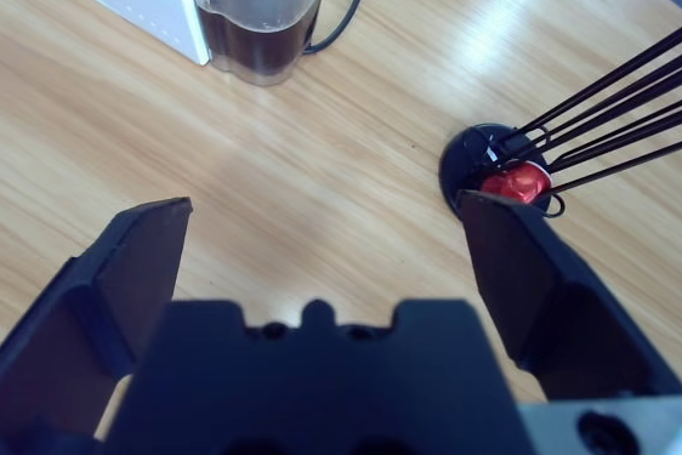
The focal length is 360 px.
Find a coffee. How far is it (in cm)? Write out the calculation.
Pixel: (262, 56)
Edges: (208, 44), (308, 40)
Apparent span = sqrt((308 - 208)^2 + (44 - 40)^2) = 100 px
Physical span ≈ 8.4 cm
Depth = focal length * physical span / apparent span = 360 * 8.4 / 100 = 30.2 cm
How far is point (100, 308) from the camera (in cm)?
7.2
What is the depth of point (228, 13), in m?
0.25
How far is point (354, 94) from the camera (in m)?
0.34
